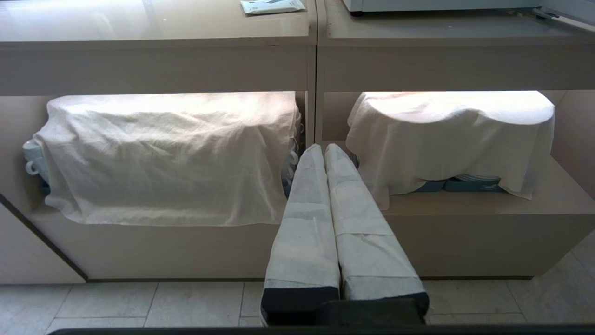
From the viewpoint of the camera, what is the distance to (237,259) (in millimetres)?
1027

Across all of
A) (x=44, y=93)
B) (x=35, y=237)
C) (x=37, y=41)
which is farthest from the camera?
(x=35, y=237)

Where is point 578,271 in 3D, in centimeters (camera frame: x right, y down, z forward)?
(108.4, 38.1, 115.7)

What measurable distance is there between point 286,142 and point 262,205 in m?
0.188

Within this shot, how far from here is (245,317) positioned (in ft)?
3.470

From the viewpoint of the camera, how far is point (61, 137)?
32.72 inches

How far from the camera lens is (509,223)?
88.5cm

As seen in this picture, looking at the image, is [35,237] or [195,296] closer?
[35,237]

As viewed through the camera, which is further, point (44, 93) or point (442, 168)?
point (442, 168)

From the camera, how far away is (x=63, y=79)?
1.831 feet

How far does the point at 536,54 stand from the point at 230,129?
0.669 m

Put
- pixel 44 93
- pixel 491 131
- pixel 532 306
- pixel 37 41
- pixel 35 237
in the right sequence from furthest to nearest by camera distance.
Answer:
pixel 532 306
pixel 35 237
pixel 491 131
pixel 44 93
pixel 37 41

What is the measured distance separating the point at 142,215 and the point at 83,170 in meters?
0.206

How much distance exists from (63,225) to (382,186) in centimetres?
95.2

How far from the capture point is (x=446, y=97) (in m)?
0.813

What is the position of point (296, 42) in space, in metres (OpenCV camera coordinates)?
(-0.002, -0.223, 0.516)

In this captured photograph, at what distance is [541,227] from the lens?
89.8cm

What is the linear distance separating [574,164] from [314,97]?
91.2cm

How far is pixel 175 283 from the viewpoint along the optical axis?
1.141 m

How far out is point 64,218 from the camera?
2.884 feet

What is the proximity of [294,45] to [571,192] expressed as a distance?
962 mm

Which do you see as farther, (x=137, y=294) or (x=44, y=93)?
(x=137, y=294)

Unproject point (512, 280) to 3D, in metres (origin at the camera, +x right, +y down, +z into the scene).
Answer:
(0.809, 0.409, 1.128)
